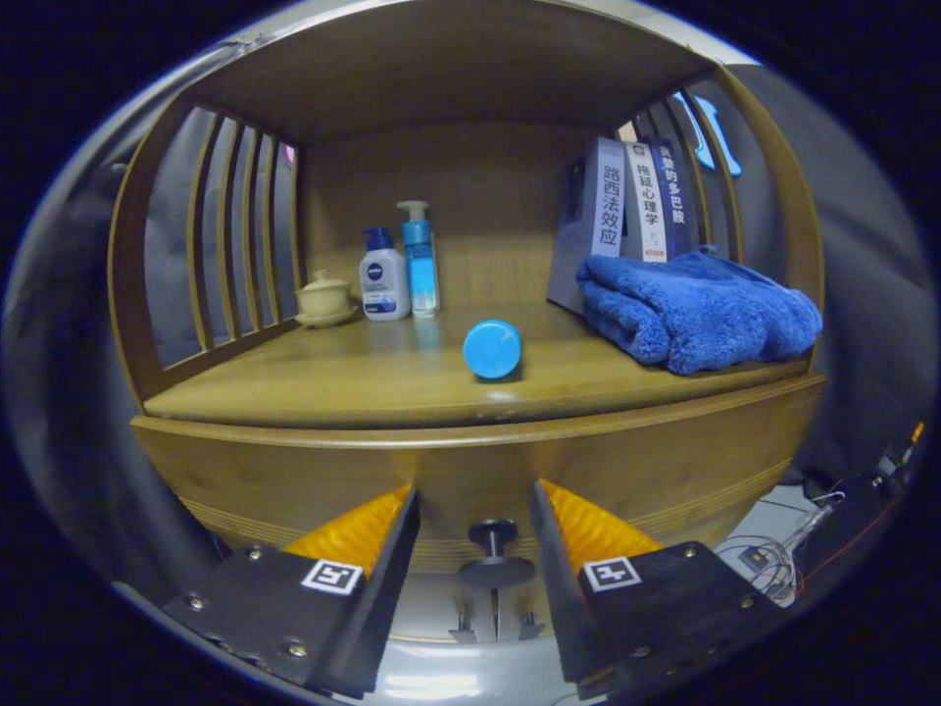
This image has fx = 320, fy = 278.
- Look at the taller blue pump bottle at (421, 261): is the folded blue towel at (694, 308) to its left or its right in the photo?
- right
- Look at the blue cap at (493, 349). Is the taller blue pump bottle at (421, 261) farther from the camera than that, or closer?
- farther
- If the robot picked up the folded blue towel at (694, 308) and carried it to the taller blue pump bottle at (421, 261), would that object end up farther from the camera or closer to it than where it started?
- farther
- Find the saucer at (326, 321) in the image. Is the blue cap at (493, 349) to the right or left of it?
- right
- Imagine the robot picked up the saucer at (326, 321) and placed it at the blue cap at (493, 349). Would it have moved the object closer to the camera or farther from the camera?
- closer
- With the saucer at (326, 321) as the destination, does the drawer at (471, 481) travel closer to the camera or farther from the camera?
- farther
